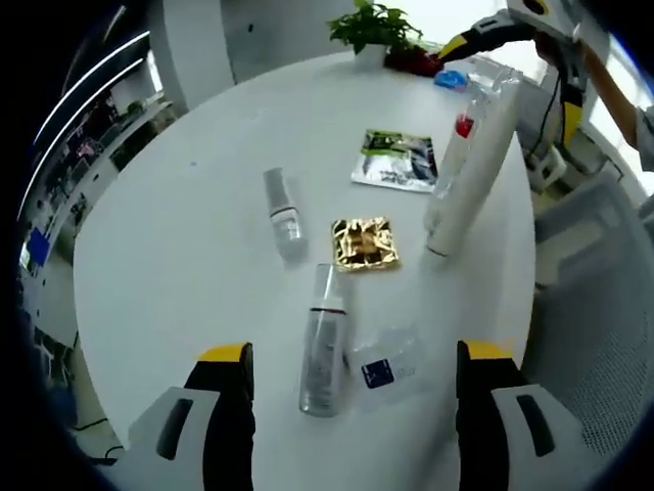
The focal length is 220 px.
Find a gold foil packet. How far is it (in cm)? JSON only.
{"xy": [364, 246], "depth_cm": 21.6}
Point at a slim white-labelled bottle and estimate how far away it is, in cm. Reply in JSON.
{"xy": [323, 367], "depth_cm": 13.7}
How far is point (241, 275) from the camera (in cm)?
20.4
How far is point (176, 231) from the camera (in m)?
0.239
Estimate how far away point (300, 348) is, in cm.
16.8
